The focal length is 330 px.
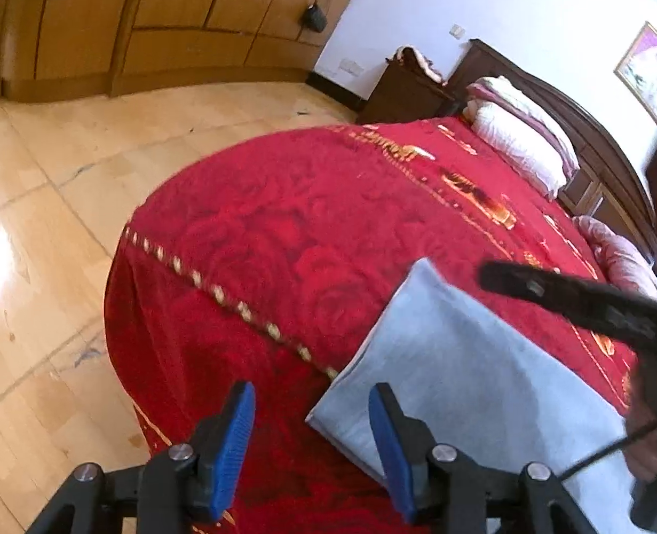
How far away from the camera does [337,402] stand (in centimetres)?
14.0

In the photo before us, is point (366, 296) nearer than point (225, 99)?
Yes

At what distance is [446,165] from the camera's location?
0.527 metres

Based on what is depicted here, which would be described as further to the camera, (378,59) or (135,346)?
(378,59)

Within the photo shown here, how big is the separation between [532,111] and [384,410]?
5.644 feet

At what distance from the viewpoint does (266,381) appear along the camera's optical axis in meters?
0.143

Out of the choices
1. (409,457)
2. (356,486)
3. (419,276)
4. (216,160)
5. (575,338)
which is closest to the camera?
(409,457)

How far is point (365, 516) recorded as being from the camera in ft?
0.401

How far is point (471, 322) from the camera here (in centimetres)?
20.5

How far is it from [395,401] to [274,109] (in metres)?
1.809

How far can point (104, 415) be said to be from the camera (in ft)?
1.371

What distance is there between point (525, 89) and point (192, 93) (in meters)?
1.952

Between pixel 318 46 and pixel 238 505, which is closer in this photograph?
pixel 238 505

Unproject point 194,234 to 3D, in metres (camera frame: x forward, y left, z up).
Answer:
(0.179, 0.078, 0.020)

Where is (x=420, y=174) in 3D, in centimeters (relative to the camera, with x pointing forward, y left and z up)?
(39.3, -11.7, 11.8)

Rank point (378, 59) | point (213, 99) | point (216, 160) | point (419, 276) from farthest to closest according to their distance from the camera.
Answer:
point (378, 59), point (213, 99), point (216, 160), point (419, 276)

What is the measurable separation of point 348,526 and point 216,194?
206 millimetres

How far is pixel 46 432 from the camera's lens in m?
0.339

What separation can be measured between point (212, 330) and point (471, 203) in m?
0.385

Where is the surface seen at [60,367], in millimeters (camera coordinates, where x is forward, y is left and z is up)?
(424, 484, -167)

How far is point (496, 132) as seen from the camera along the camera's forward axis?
1269 mm

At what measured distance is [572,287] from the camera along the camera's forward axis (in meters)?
0.120

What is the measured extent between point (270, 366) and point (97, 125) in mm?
1288
